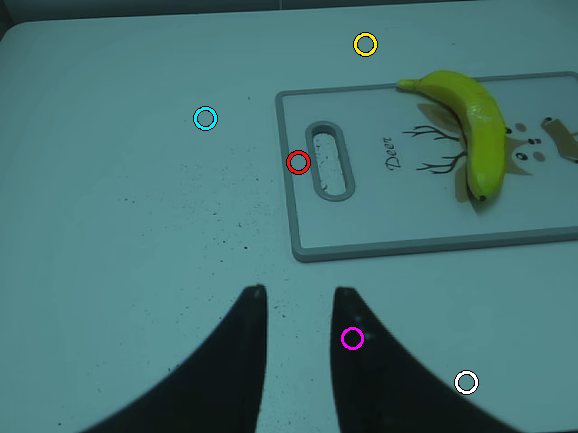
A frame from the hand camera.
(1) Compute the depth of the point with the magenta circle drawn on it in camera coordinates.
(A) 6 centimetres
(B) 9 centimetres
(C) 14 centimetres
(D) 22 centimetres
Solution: B
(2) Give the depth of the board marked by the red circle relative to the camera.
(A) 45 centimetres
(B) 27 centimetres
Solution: A
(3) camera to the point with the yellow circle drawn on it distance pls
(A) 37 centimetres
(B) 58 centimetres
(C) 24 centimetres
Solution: B
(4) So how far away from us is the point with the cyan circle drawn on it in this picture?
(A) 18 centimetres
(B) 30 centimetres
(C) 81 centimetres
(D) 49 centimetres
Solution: D
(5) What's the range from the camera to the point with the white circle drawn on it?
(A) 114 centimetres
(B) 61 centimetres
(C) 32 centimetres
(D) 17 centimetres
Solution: C
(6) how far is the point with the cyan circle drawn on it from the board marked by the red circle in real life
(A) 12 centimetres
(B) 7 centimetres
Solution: A
